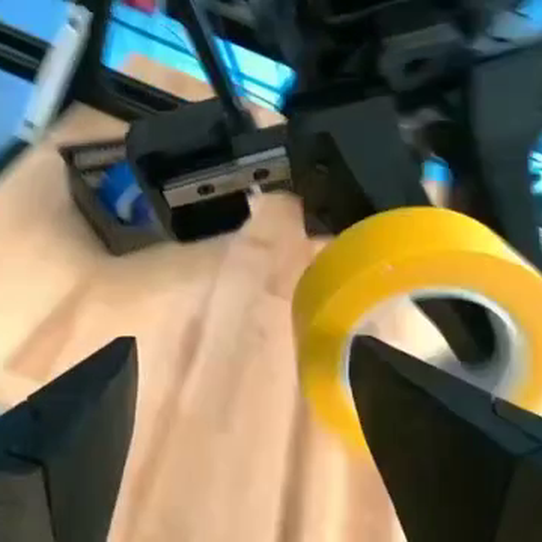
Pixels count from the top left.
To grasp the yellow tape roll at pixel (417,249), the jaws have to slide right.
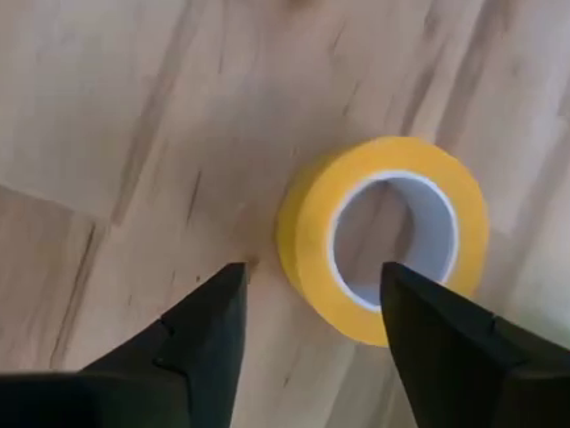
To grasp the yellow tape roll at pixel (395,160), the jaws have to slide right.
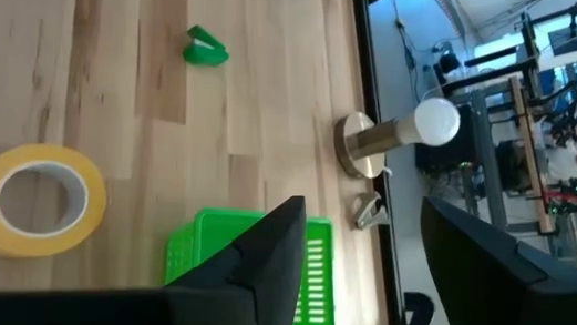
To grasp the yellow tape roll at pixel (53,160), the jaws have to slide left.
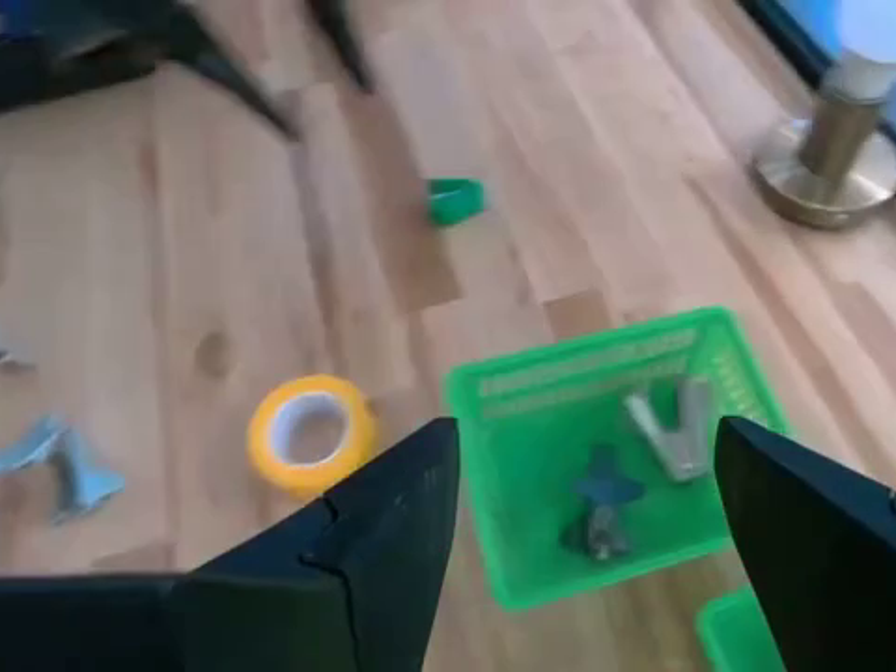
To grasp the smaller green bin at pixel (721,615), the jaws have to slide right.
